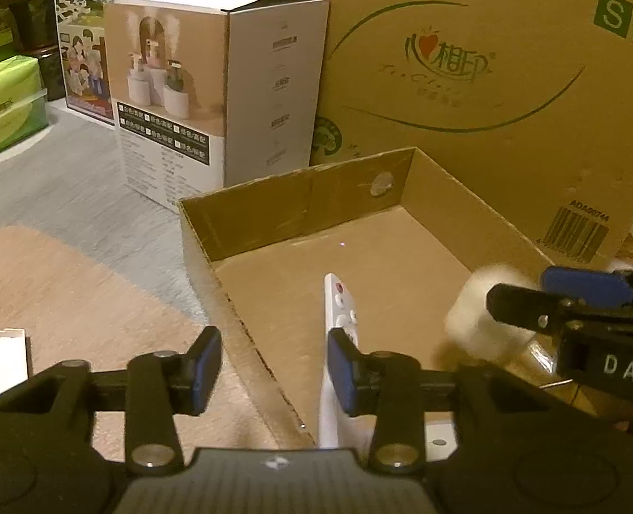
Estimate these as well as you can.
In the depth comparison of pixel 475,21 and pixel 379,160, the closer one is pixel 475,21.
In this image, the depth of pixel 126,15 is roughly 24 centimeters.
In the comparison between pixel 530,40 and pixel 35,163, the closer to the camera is pixel 530,40.
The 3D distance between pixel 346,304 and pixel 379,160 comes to 13 centimeters.
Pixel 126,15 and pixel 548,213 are 38 centimeters apart.
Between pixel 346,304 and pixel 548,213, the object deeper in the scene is pixel 548,213.
